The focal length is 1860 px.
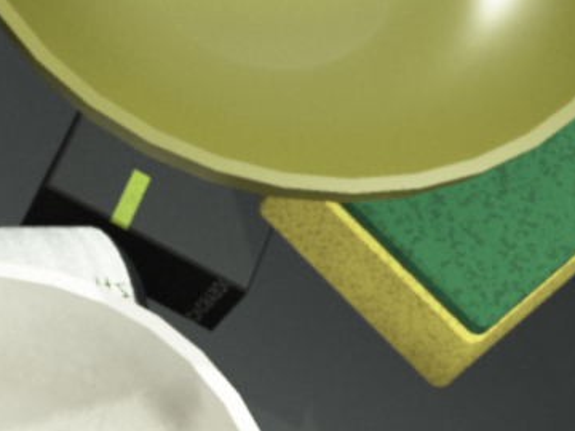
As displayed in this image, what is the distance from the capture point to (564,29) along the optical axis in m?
0.408

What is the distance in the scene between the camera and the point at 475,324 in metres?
0.396

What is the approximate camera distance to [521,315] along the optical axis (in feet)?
1.401

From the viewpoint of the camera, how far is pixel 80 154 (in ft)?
1.624

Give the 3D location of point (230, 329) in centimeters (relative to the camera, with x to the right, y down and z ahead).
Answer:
(-1.6, 3.2, 52.3)

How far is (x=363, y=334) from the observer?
54.0 cm

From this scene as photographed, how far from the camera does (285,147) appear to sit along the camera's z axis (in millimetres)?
394

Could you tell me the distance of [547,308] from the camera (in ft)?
1.870

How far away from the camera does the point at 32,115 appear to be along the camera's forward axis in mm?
528

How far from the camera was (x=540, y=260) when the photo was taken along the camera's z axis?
0.408 metres
